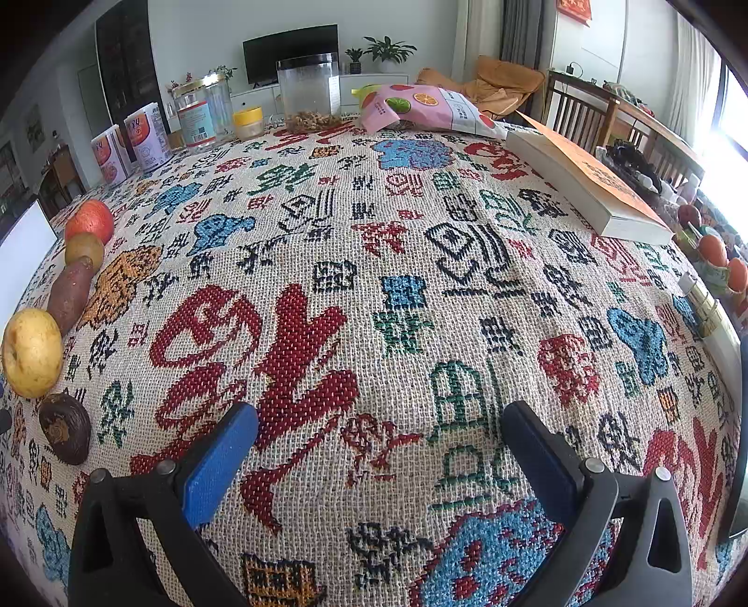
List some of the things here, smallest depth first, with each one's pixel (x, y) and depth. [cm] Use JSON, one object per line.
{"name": "clear jar", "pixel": [309, 85], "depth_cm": 27.3}
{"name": "pink snack bag", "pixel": [424, 106], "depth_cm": 27.8}
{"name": "small yellow-lidded jar", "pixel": [249, 123], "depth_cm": 31.1}

